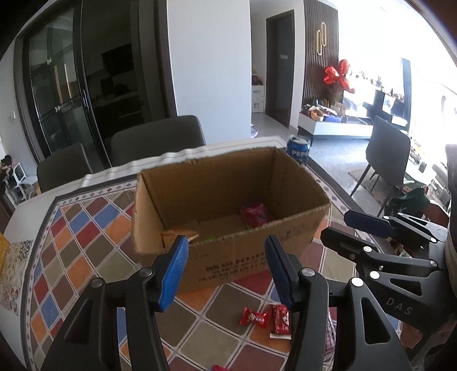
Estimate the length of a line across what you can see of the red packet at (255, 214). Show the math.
Physical size ≈ 4.8 cm
Opposite edges: (243, 220), (267, 209)
Size in the image = sqrt((267 - 243)^2 + (220 - 209)^2) = 26 px
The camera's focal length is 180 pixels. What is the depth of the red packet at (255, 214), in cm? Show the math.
Distance = focal length * physical size / size in the image = 180 * 4.8 / 26 = 33.2 cm
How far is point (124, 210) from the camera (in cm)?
39.5
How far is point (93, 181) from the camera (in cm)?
50.5
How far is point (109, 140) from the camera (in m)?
2.694
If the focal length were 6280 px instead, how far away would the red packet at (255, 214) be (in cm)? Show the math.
Distance = focal length * physical size / size in the image = 6280 * 4.8 / 26 = 1159.4 cm
